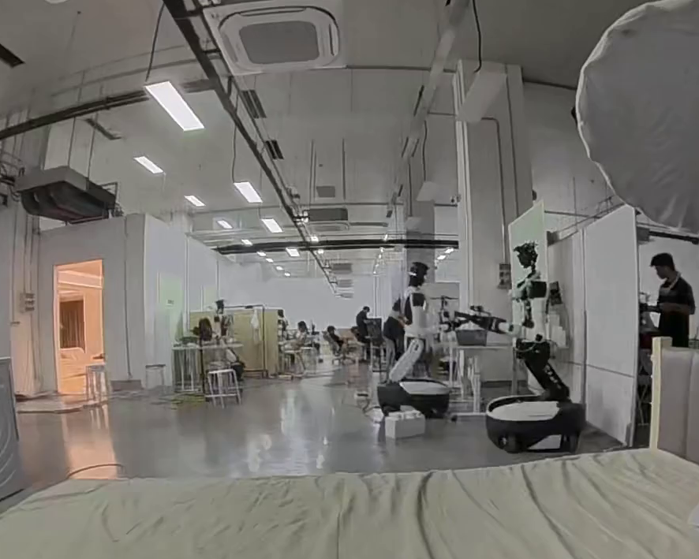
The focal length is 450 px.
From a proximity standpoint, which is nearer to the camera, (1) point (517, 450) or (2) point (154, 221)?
(1) point (517, 450)

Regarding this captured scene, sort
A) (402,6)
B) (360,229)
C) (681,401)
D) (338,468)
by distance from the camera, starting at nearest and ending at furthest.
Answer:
(681,401)
(338,468)
(402,6)
(360,229)

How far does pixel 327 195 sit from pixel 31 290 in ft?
18.542

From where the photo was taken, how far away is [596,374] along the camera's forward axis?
3.260m

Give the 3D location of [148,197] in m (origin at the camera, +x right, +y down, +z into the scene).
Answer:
(-3.618, -1.631, 7.755)

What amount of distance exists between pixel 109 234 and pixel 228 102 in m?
3.525

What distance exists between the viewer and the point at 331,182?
28.809ft

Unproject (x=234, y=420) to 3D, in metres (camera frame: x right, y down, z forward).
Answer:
(-1.248, 1.459, 4.534)

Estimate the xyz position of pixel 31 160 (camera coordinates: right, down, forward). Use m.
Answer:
(-5.348, -2.351, 6.457)

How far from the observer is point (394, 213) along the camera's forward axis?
8319 millimetres

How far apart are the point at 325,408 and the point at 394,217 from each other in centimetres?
428.5

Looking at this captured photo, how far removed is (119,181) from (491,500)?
8.158 metres

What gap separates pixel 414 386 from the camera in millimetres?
4216

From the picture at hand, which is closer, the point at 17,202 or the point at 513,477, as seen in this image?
the point at 513,477

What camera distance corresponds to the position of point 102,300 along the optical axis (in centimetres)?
686.3

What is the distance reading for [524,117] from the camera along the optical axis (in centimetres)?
653.3

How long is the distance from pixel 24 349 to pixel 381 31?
7.292m

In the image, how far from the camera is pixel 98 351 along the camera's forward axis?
6.862 meters

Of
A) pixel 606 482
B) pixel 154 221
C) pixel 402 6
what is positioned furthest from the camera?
pixel 154 221

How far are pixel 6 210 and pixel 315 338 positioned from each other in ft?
19.315

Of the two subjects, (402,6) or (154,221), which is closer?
(402,6)

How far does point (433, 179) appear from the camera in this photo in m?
7.833

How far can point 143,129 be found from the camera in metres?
7.244
